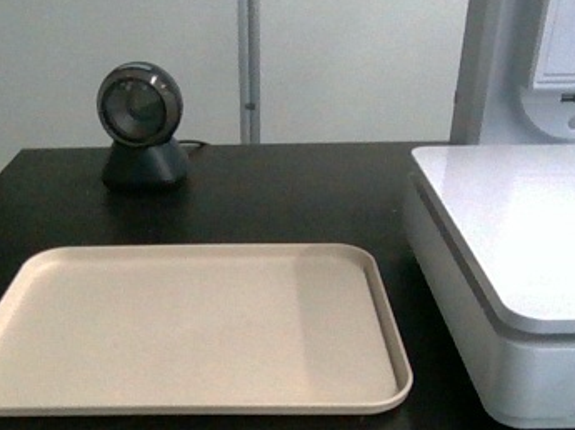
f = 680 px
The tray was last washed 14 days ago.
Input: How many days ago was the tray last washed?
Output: 14 days ago
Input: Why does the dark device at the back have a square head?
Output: Its head is round, not square.
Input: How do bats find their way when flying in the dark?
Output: Many bats use echolocation, making calls and listening for the echoes.
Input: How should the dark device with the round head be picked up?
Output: Gently by its base, minding the cable.
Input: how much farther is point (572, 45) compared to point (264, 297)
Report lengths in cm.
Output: By about 8.1 cm.
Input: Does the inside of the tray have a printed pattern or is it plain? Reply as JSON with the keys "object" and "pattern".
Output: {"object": "tray", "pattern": "plain"}
